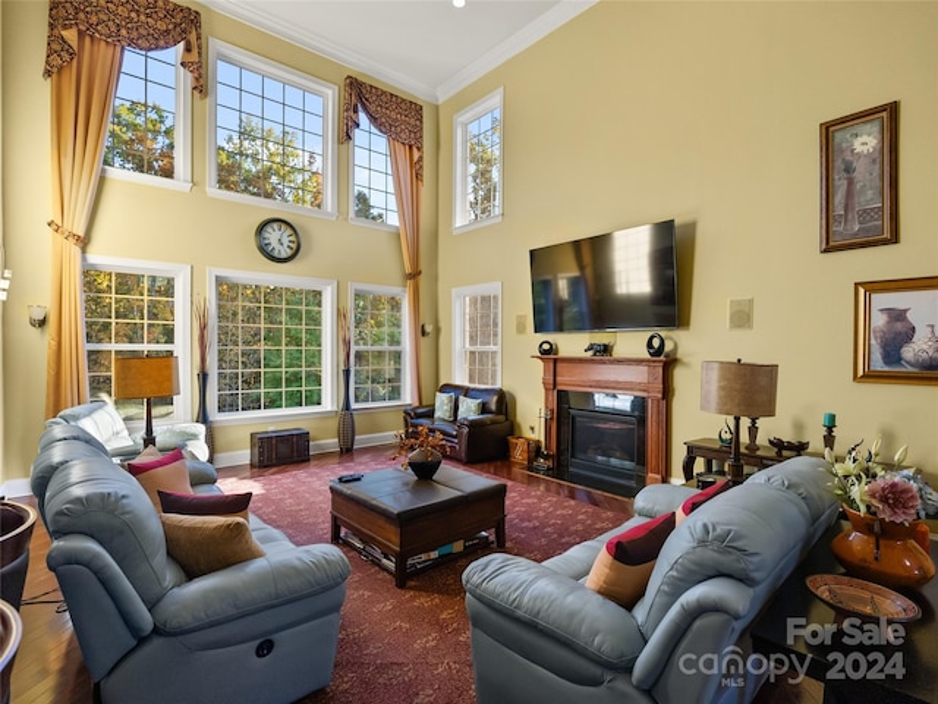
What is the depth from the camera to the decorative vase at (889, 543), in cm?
142.6
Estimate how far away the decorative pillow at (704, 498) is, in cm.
174.9
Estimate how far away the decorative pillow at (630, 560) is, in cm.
155.8
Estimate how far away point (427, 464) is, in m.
3.37
